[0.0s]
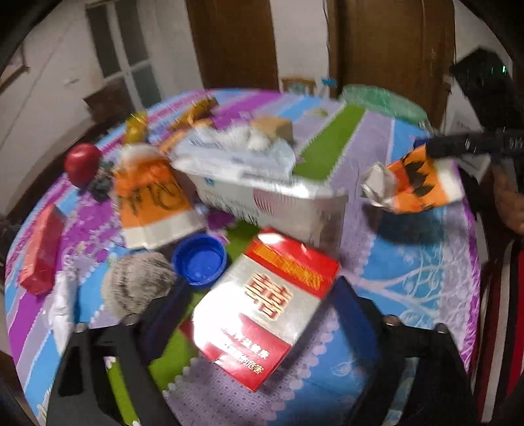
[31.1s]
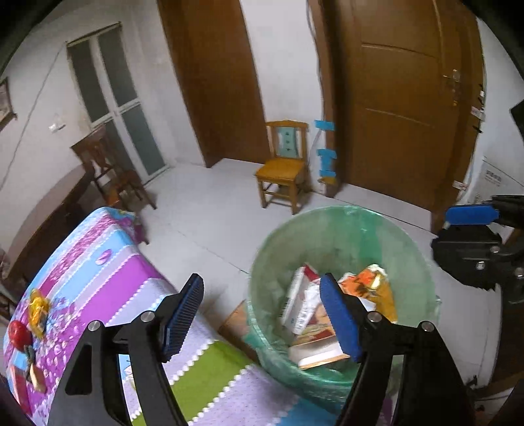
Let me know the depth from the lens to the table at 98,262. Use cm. I'd say 26.9 cm.
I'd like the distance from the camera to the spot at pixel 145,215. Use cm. I'd estimate 153.1 cm.
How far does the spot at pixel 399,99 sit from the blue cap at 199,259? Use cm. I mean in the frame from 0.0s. It's about 64.8 cm.
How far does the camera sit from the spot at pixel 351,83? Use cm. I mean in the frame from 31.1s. Approximately 83.8 cm.
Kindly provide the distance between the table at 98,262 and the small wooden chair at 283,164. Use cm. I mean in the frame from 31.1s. ~109.2 cm
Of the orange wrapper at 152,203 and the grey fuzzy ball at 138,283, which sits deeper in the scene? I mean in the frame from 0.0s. I'd go with the orange wrapper.
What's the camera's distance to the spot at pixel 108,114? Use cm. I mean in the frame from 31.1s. It's roughly 133.7 cm from the lens.
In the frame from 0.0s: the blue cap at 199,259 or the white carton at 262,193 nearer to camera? The white carton is closest.
